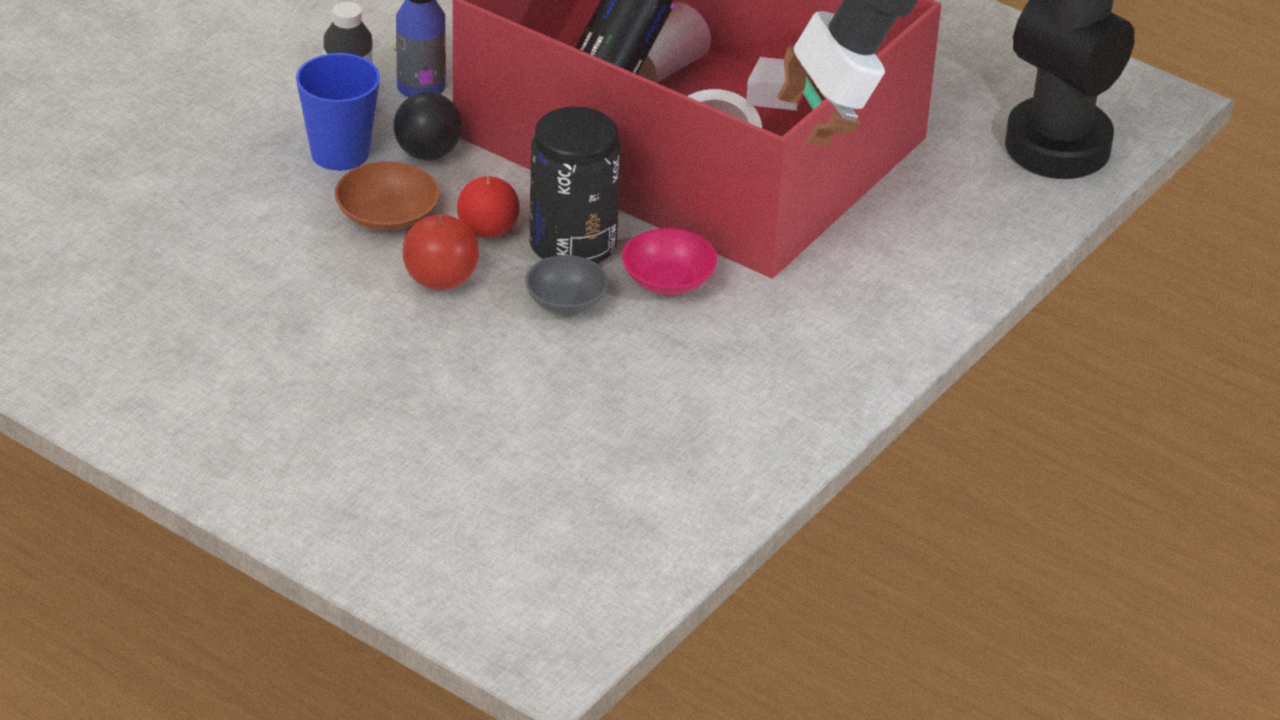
[INFO] viewer distance to the point at (771, 337): 3.2m
[INFO] estimated depth of the cup at (677, 43): 3.5m
[INFO] the bowl at (386, 195) camera distance: 3.3m
[INFO] camera-to-point at (144, 66) distance: 3.5m
[INFO] dist the bowl at (386, 195) to the cup at (677, 43): 0.4m
[INFO] the point at (316, 61) ↔ the point at (771, 337) distance: 0.6m
[INFO] camera range to the point at (316, 61): 3.3m
[INFO] the point at (596, 254) range from camera: 3.2m
